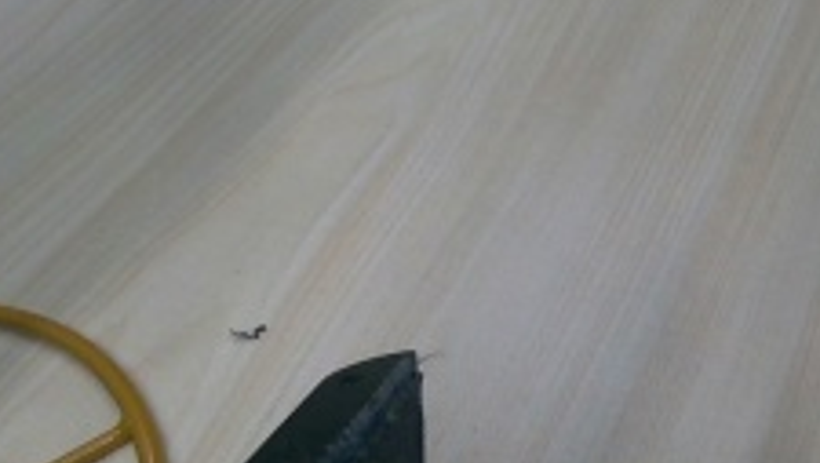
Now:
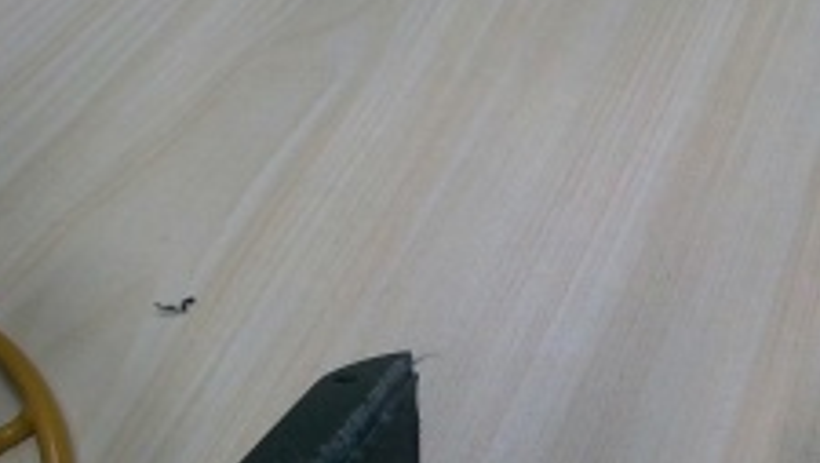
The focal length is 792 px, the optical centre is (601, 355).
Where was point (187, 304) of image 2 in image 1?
[259, 331]
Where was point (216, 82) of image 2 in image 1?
[284, 126]
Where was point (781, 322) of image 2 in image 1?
[804, 364]
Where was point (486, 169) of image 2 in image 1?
[534, 215]
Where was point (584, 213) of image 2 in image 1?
[624, 258]
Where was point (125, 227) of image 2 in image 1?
[202, 259]
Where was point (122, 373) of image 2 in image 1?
[200, 393]
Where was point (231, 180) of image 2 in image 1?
[299, 218]
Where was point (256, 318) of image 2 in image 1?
[323, 346]
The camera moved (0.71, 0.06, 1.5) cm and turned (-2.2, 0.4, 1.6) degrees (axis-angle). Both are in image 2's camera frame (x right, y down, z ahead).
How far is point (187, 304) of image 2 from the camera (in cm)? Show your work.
Same point in image 1: (259, 331)
Lens distortion: small
Corrected for the turn = (259, 331) rotated by (2.2, -0.4, -1.6) degrees = (251, 310)
Parallax in x = 251 - 187 = 64 px
Pixels from centre = 251 - 601 = -350 px
Depth = (focal length * move right - pixels from centre * move ahead) / parallax = (792 * 0.71 - (-350) * 1.5) / 64 = (562.32 - (-525)) / 64 = 1087.32 / 64 = 17.0 cm
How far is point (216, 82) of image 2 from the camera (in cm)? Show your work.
Same point in image 1: (284, 126)
Lens distortion: small
Corrected for the turn = (284, 126) rotated by (2.2, -0.4, -1.6) degrees = (267, 101)
Parallax in x = 267 - 216 = 51 px
Pixels from centre = 267 - 601 = -334 px
Depth = (focal length * move right - pixels from centre * move ahead) / parallax = (792 * 0.71 - (-334) * 1.5) / 51 = (562.32 - (-501)) / 51 = 1063.32 / 51 = 20.8 cm
